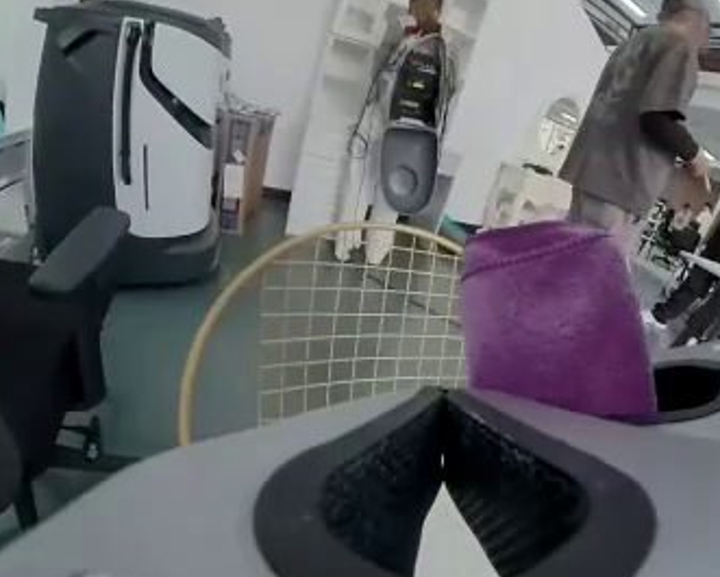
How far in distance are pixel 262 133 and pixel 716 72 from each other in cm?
536.2

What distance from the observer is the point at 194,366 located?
350 millimetres

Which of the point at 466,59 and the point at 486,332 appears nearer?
the point at 486,332

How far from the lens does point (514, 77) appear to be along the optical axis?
2.06 m

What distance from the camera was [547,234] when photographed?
11.3cm

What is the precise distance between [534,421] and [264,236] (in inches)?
77.48

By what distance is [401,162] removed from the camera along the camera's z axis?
1461 mm

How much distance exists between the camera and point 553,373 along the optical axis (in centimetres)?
10.1

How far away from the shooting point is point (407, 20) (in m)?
1.25

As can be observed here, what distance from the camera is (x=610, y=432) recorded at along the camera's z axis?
0.07 metres

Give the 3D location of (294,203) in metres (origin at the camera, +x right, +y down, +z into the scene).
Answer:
(-0.392, -0.487, 1.909)

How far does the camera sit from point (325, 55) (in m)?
1.76

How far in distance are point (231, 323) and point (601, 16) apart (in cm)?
610.6

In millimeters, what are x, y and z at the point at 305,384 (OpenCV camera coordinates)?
(-191, 331, 1161)

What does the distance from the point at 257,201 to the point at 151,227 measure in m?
1.06

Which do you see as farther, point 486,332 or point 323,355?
point 323,355

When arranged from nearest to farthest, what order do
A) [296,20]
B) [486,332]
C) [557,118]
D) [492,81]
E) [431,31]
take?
[486,332], [431,31], [296,20], [492,81], [557,118]

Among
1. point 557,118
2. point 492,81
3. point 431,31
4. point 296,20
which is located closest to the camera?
point 431,31

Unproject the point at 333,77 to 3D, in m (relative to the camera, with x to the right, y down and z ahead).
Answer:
(-0.217, -1.319, 1.845)

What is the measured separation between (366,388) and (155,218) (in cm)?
99.4

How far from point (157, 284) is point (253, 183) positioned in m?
0.88

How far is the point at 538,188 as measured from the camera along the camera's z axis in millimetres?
2283

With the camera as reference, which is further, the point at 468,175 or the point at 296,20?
the point at 468,175
